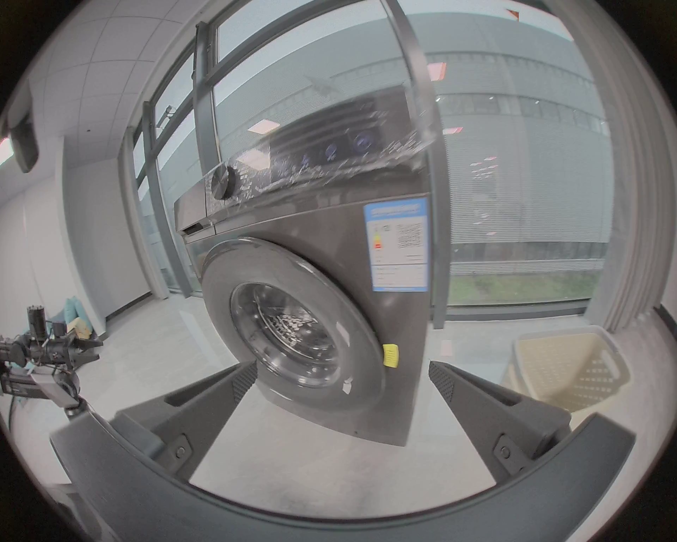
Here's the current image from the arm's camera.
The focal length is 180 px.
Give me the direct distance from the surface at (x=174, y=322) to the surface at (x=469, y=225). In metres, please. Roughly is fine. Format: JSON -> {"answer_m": 2.58}
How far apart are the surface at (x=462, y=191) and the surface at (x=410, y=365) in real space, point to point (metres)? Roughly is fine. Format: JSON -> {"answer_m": 0.81}
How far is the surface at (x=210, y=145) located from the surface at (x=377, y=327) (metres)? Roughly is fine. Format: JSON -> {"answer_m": 1.66}
